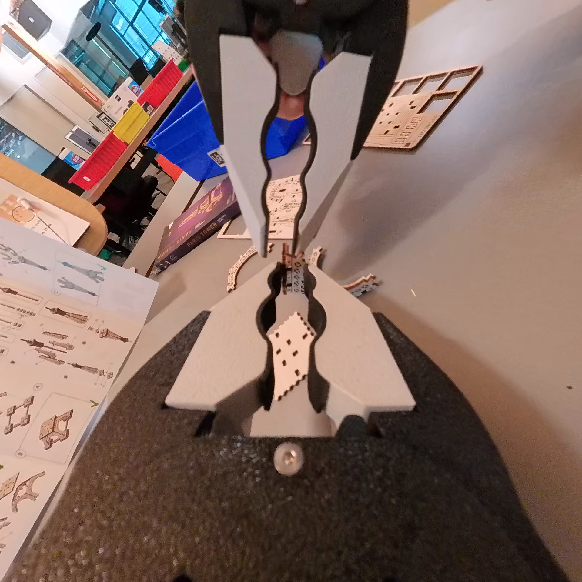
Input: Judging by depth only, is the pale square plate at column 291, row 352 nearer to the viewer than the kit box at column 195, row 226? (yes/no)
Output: yes
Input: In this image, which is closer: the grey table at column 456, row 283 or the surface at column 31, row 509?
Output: the grey table at column 456, row 283
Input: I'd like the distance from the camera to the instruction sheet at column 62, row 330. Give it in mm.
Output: 295 mm
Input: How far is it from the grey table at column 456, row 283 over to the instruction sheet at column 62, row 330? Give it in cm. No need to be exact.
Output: 40 cm
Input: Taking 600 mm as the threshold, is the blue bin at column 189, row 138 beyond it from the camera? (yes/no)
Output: no
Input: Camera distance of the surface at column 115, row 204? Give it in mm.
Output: 1550 mm
